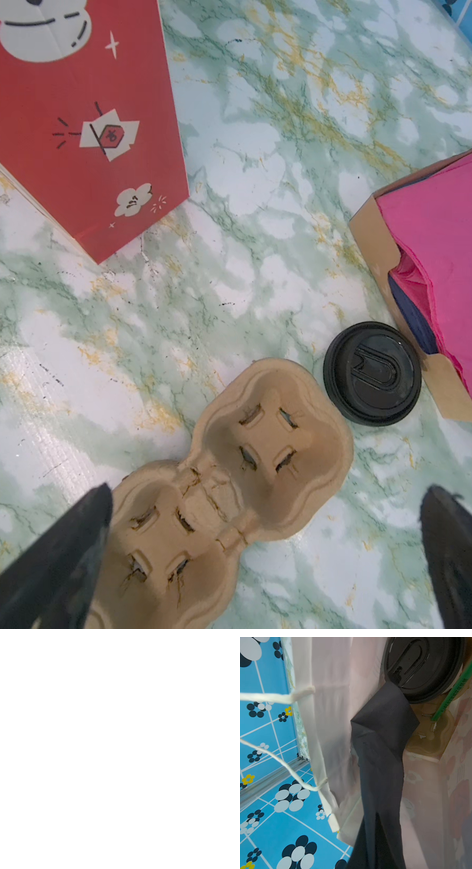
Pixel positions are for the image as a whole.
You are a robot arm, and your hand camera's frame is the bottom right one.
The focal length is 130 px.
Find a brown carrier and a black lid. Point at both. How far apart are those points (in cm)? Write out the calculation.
Brown carrier: at (431, 737), depth ≈ 28.9 cm
Black lid: at (421, 666), depth ≈ 13.2 cm
Gap across the image ≈ 10.4 cm
Depth gap = 28.9 - 13.2 = 15.7 cm
Total distance = √(gap across the image² + depth gap²) = √(10.4² + 15.7²) = 18.8 cm
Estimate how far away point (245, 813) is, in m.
0.419
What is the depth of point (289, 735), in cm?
54.6
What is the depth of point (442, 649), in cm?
11.9
